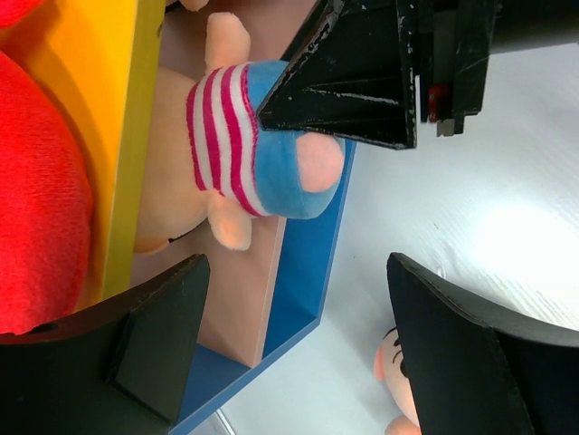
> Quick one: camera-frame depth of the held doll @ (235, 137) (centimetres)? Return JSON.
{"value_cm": 18.3}
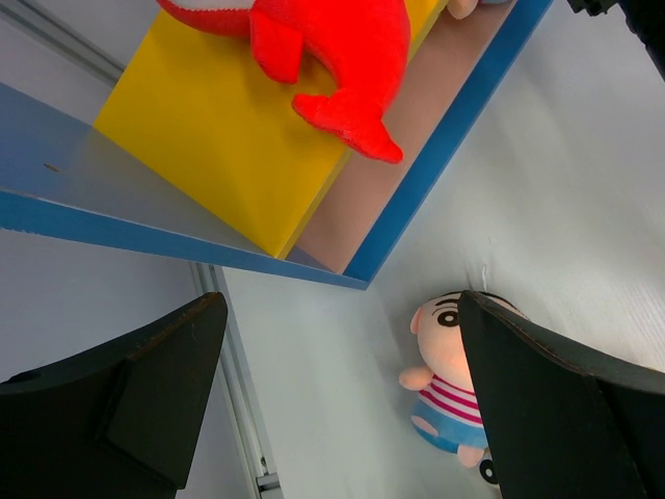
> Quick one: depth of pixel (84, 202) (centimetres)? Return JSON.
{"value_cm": 13.8}
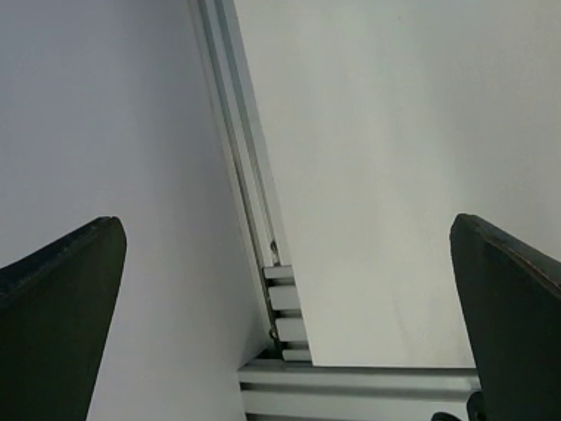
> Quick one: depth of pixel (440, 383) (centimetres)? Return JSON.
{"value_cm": 44.9}
